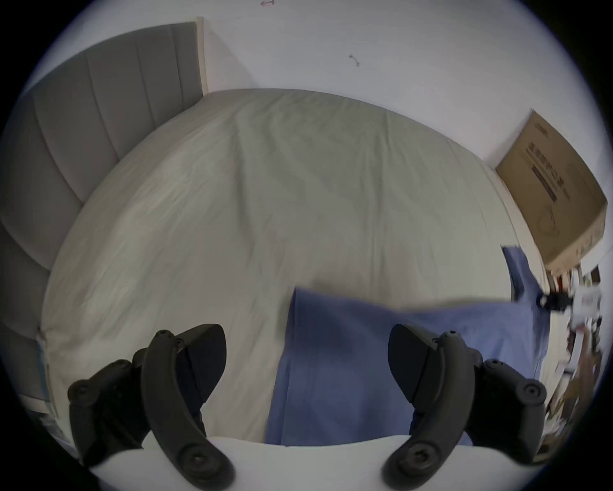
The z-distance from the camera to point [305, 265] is 0.175 m.
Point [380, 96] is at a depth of 0.518 m.
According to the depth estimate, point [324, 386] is 0.120 m from the camera.
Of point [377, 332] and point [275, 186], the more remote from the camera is point [275, 186].
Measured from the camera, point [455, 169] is 0.367 m away.
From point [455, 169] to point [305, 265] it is 0.514 m.
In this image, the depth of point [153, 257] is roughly 0.155 m.
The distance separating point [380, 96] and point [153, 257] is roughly 0.841 m.
